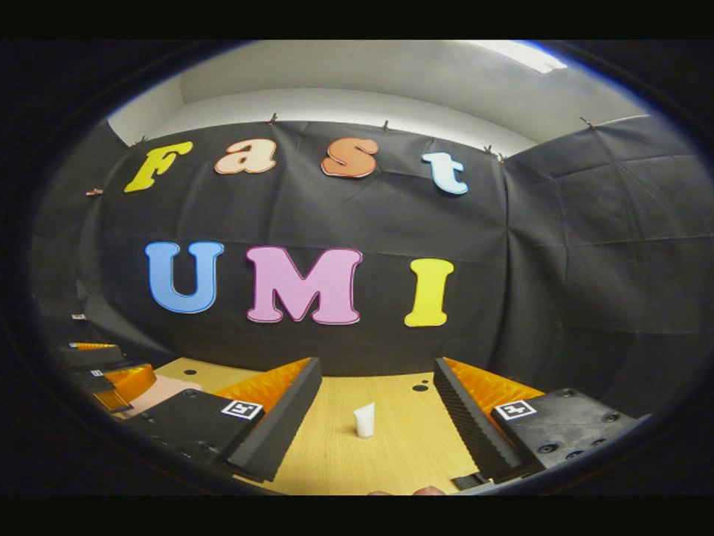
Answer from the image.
Query: Along the viewing direction, how far away is point (502, 166)?
Result: 82.7 cm.
Query: How far from the camera would you say point (253, 170) is?
Result: 66.4 cm.
Query: Distance from camera to point (329, 385): does it exceed 200 cm? Write 1 for yes and 0 for no.
Result: 0
Query: Looking at this photo, what's the depth of point (404, 388)?
Result: 69.5 cm.
Query: What is the depth value of point (401, 292)?
Result: 75.3 cm.
